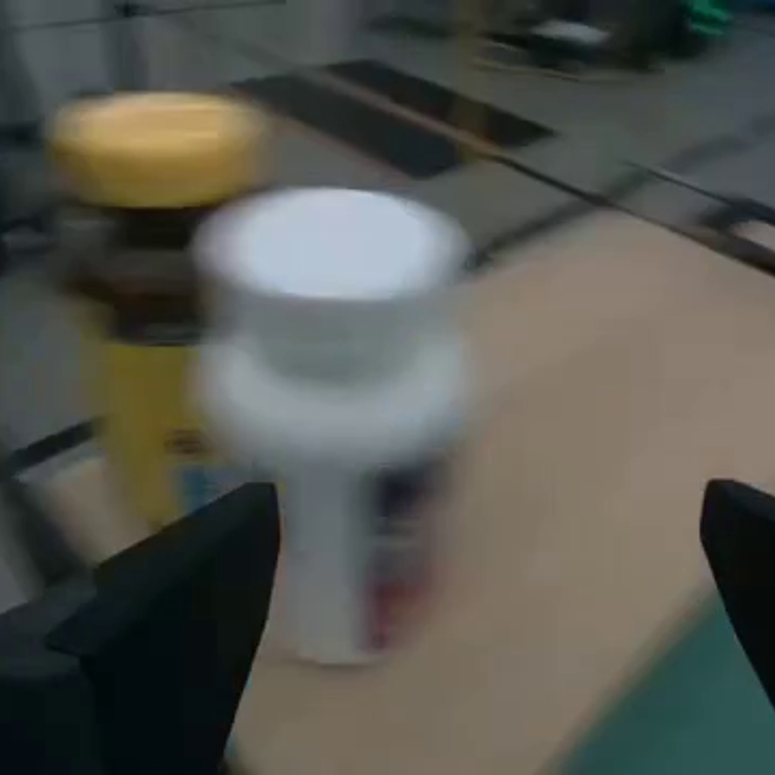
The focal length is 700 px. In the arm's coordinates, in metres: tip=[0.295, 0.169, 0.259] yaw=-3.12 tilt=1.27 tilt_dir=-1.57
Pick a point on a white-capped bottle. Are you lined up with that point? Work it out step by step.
White-capped bottle: pixel (328, 412)
Going straight down, the gripper lands: below the picture
Offset right in the picture ≈ -0.031 m
Offset up in the picture ≈ 0.043 m
Picture right, in the arm's axes = (cos(yaw), sin(yaw)) = (cos(-3.12), sin(-3.12)) = (-1.000, -0.022)
Picture up, in the arm's axes = (-sin(yaw), cos(yaw)) = (0.022, -1.000)
Move = offset right × picture right + offset up × picture up = -0.031 × (-1.000, -0.022) + 0.043 × (0.022, -1.000) = (0.032, -0.042) m
Target = tip + move = (0.295, 0.169) + (0.032, -0.042) = (0.327, 0.127) m
Distance to move = √(0.032² + (-0.042)²) = 0.053 m
Lined up (within 0.02 m)? 0.053 ≥ 0.02, so no
